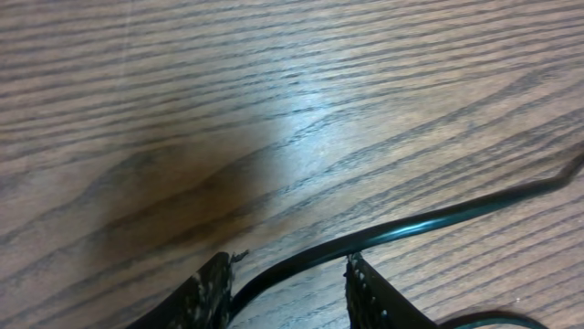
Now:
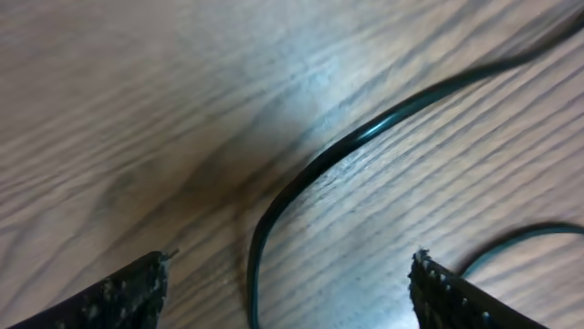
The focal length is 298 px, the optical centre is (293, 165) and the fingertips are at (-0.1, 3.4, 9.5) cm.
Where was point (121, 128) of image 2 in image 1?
[153, 103]
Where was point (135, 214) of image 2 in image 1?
[141, 200]
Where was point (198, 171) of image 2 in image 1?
[223, 171]
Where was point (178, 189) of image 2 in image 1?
[197, 184]
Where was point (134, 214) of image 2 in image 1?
[140, 199]
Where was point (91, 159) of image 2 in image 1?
[110, 126]
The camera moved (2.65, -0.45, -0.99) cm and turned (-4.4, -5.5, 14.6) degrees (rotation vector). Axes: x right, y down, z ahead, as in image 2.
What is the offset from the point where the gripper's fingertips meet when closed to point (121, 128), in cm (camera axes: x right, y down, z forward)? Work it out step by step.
Match in image 1: (153, 103)
Lens distortion: small
Without the rotation = (153, 103) rotated by (4.4, 5.5, -14.6) degrees = (171, 115)
Disparity in x = 171 − 121 = 50 px
Pixels from centre = 171 − 293 = -122 px
Depth = (focal length × move right − pixels from centre × move ahead) / disparity = (298 × 2.65 − (-122) × (-0.99)) / 50 = (789.7 − 120.78) / 50 = 668.92 / 50 = 13.4 cm
Right of the camera = (x − centre x) × depth / focal length = (121 − 293) × 13.4 / 298 = -7.7 cm
Down from the camera = (y − centre y) × depth / focal length = (128 − 165) × 13.4 / 298 = -1.7 cm
Offset = (right, down, depth) − fingertips = (-7.7, -1.7, 13.4) − (-0.1, 3.4, 9.5) = (-7.6, -5.1, 3.9) cm
Is that point where the fingertips would close? no
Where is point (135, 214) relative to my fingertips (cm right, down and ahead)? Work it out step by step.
Match in image 1: (141, 200)
Lens distortion: small
Without the rotation = (141, 200) rotated by (4.4, 5.5, -14.6) degrees = (187, 208)
Disparity in x = 187 − 135 = 52 px
Pixels from centre = 187 − 293 = -106 px
Depth = (focal length × move right − pixels from centre × move ahead) / disparity = (298 × 2.65 − (-106) × (-0.99)) / 52 = (789.7 − 104.94) / 52 = 684.76 / 52 = 13.2 cm
Right of the camera = (x − centre x) × depth / focal length = (135 − 293) × 13.2 / 298 = -7.0 cm
Down from the camera = (y − centre y) × depth / focal length = (214 − 165) × 13.2 / 298 = 2.2 cm
Offset = (right, down, depth) − fingertips = (-7.0, 2.2, 13.2) − (-0.1, 3.4, 9.5) = (-6.9, -1.2, 3.7) cm
Is that point where the fingertips would close? no
